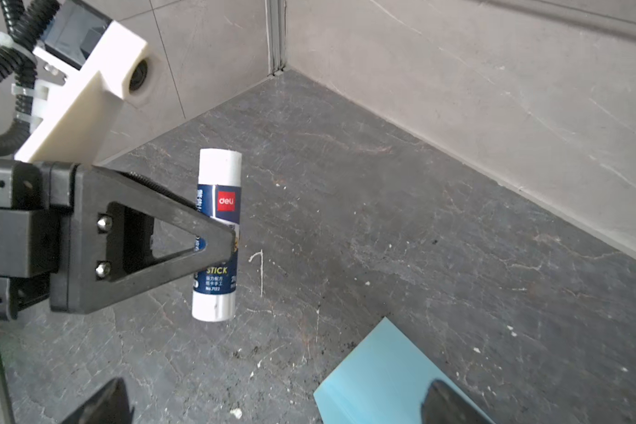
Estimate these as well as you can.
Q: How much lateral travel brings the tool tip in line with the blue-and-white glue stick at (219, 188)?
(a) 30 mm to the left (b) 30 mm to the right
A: a
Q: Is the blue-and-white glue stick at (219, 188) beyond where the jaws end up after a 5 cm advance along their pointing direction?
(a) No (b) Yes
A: b
